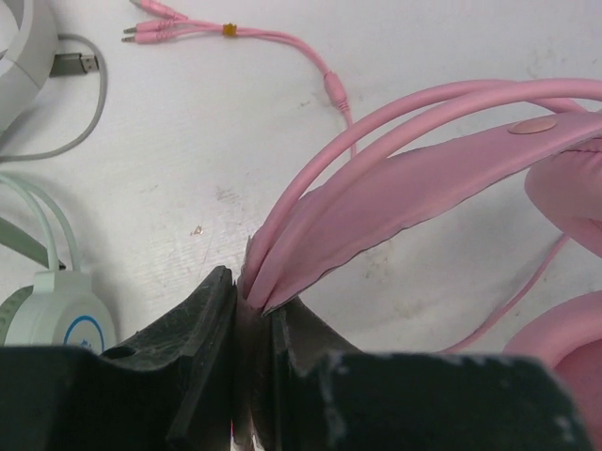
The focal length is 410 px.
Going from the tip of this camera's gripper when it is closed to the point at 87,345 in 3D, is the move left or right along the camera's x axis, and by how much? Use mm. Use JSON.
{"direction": "left", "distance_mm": 137}

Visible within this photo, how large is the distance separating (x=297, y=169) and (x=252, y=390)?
25.5cm

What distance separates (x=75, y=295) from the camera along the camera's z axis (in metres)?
0.275

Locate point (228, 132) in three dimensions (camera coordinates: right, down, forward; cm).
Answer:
(-6.3, -7.9, 34.5)

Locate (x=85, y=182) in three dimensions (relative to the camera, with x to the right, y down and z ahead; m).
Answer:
(-0.186, -0.037, 0.336)

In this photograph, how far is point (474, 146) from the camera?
118 mm

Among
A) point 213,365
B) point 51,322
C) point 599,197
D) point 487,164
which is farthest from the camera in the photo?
point 51,322

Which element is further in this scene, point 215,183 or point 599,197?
point 215,183

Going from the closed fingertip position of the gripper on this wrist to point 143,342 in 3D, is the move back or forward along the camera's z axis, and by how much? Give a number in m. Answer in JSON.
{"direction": "back", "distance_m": 0.070}

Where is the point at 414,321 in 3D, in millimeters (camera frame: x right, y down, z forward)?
(92, 79, 342)

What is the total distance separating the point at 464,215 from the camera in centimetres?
35.0

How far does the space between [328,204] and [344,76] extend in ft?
0.892

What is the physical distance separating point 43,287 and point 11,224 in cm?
8.2

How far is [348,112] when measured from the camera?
34.5 centimetres

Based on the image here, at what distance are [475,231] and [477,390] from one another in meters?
0.343

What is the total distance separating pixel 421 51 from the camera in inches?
14.12

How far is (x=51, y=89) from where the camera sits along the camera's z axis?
1.111 ft

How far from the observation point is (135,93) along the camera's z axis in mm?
343

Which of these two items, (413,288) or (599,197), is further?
(413,288)

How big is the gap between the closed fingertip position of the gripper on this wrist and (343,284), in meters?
0.202

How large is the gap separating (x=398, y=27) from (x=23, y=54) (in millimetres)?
302

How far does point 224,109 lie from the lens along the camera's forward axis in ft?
1.137

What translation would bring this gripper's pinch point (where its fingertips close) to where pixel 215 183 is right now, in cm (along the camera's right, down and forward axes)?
(-5.4, -5.4, 19.4)

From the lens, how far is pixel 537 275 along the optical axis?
0.348m

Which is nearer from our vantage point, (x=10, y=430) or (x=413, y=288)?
(x=10, y=430)

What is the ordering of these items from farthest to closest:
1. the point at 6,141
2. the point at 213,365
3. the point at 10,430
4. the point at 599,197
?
the point at 6,141, the point at 599,197, the point at 213,365, the point at 10,430

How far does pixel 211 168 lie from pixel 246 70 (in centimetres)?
9.1
